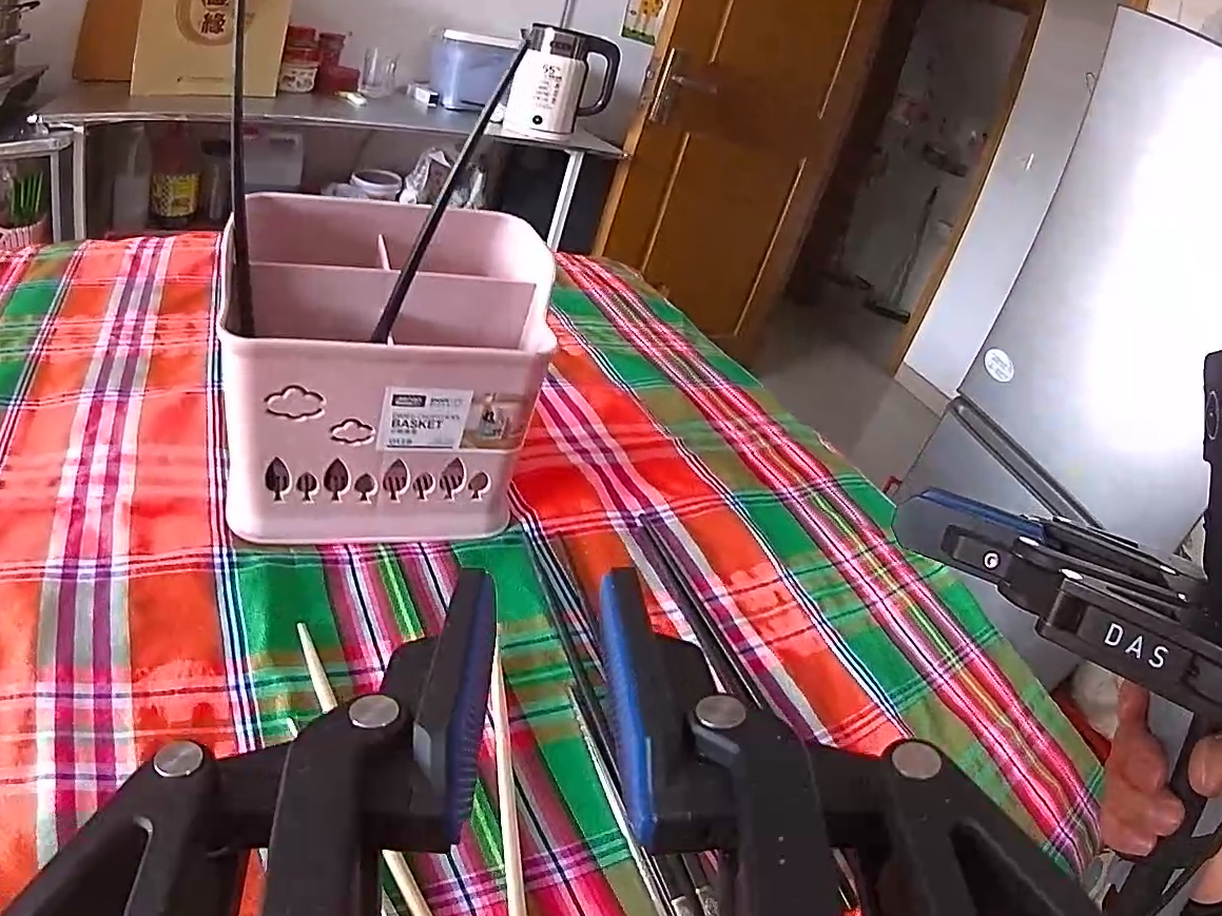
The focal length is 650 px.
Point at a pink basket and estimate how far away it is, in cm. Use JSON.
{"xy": [352, 440], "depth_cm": 27.4}
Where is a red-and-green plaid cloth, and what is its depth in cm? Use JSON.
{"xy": [1, 545], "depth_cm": 22.0}
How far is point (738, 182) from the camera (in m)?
1.587
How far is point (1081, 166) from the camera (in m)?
0.693
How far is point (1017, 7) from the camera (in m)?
1.891
